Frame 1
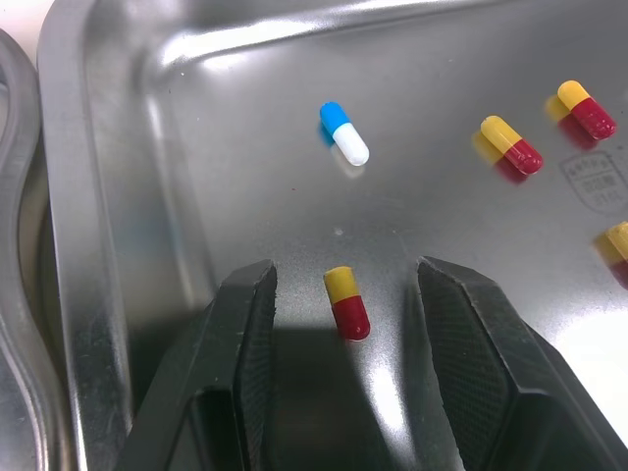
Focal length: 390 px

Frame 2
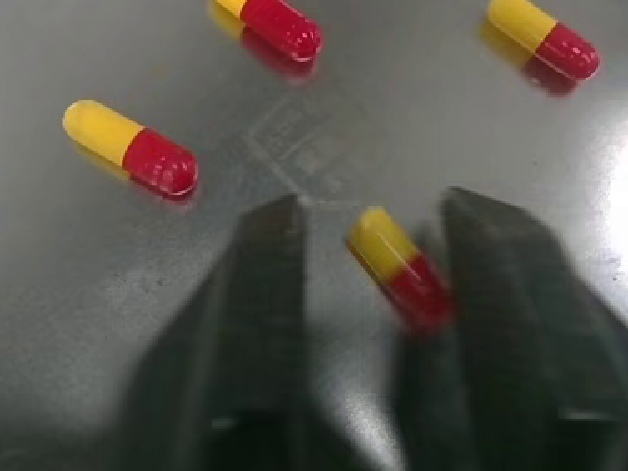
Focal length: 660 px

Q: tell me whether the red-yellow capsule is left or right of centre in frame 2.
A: left
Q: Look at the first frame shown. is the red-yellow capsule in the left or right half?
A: right
